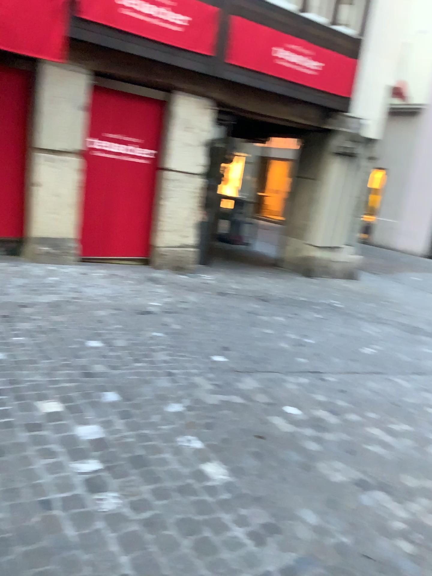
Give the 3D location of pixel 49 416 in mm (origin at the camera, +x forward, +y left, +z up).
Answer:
(2430, 843, -685)

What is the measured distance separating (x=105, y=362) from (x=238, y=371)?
39.3 inches

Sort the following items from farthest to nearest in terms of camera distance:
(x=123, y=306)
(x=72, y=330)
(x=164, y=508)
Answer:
(x=123, y=306)
(x=72, y=330)
(x=164, y=508)

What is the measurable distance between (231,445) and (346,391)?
1.45 metres

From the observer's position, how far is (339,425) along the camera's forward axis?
302cm

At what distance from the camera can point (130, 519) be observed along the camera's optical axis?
1812mm

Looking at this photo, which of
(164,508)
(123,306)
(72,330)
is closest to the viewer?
(164,508)

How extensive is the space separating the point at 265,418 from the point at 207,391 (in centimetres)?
44

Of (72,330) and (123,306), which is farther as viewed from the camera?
(123,306)

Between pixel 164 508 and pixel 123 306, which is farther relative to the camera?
pixel 123 306

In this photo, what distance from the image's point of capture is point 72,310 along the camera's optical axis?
4.10 meters

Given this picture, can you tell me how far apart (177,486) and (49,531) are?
22.9 inches

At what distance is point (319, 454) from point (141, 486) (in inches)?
41.4

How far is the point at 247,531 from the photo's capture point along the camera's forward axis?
189 centimetres

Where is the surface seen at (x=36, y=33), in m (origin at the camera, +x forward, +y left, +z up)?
(4.16, 1.56, 2.16)

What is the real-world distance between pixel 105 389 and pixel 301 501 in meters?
1.30

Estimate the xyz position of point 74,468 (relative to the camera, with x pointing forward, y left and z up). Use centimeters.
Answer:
(205, 61, -80)

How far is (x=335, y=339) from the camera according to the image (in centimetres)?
496

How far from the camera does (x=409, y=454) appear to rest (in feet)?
9.34

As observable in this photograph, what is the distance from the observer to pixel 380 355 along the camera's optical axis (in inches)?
187

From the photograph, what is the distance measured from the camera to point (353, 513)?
7.03ft

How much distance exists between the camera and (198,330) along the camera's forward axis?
434cm
